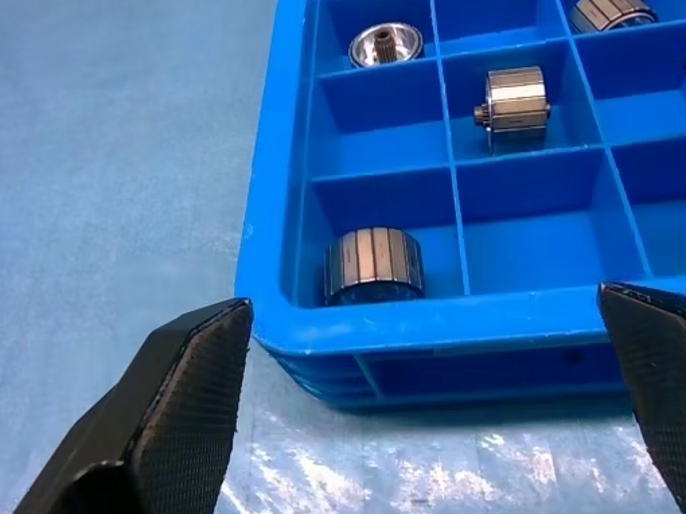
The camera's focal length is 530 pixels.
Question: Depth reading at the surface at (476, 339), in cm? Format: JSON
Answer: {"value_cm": 12.5}

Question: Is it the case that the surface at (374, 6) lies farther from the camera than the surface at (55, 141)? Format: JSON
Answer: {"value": false}

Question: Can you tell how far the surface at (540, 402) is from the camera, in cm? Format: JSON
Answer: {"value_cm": 16.7}

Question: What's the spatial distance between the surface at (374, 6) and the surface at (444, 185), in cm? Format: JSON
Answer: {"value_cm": 11.4}

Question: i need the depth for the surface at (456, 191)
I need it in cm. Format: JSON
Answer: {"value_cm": 17.6}

